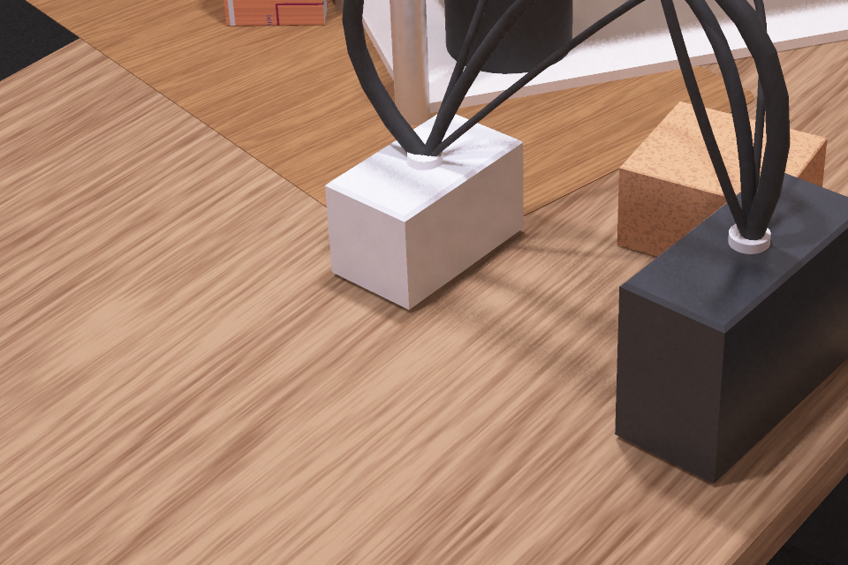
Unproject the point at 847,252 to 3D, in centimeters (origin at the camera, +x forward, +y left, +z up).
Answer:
(88.1, -19.6, 1.4)

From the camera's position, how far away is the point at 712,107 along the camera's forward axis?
3.714 ft

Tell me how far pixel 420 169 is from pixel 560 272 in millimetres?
94

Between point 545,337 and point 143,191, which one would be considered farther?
point 143,191

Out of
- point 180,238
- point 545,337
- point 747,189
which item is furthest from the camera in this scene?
point 180,238

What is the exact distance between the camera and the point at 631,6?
2.888 feet

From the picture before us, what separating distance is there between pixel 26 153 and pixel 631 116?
357 mm

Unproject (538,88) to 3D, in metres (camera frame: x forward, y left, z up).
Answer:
(1.150, -0.069, 0.117)

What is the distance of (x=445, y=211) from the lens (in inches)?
38.13

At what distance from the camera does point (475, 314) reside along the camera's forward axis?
0.975 metres

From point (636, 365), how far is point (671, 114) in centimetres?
21.9

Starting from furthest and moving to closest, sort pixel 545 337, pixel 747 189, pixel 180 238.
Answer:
1. pixel 180 238
2. pixel 545 337
3. pixel 747 189

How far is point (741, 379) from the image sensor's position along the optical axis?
842 millimetres

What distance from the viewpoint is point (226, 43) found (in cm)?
121.8

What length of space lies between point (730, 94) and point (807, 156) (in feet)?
0.583

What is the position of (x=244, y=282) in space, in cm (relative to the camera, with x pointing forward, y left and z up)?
(100.6, 9.5, 0.0)

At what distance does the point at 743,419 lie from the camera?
0.860 m

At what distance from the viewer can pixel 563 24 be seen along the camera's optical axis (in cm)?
115.8

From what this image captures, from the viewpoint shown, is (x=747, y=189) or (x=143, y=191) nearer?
(x=747, y=189)

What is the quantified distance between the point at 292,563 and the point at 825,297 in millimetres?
274

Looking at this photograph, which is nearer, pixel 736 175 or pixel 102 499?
pixel 102 499

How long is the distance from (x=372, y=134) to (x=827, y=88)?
0.276 metres

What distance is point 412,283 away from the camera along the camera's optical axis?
3.181 feet
